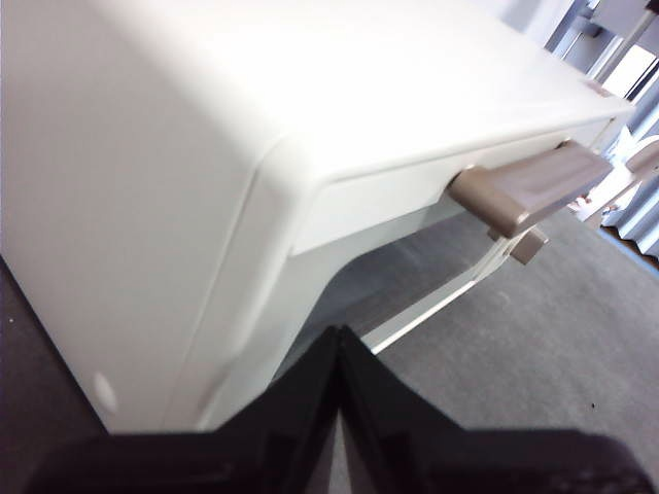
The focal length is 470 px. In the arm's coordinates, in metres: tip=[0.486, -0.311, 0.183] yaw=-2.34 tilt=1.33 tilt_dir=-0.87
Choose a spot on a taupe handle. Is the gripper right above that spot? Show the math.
Taupe handle: at (525, 189)
Going straight down, the gripper lands: below the picture
Offset right in the picture: about 0.057 m
Offset up in the picture: about 0.066 m
Picture right, in the arm's axes = (cos(yaw), sin(yaw)) = (cos(-2.34), sin(-2.34)) = (-0.696, -0.718)
Picture up, in the arm's axes = (-sin(yaw), cos(yaw)) = (0.718, -0.696)
Move = offset right * picture right + offset up * picture up = 0.057 * (-0.696, -0.718) + 0.066 * (0.718, -0.696) = (0.008, -0.087) m
New position = tip + move = (0.486, -0.311) + (0.008, -0.087) = (0.494, -0.398) m
Distance to move = sqrt(0.008^2 + (-0.087)^2) = 0.087 m
Lined up (within 0.02 m)? 0.087 >= 0.02, so no
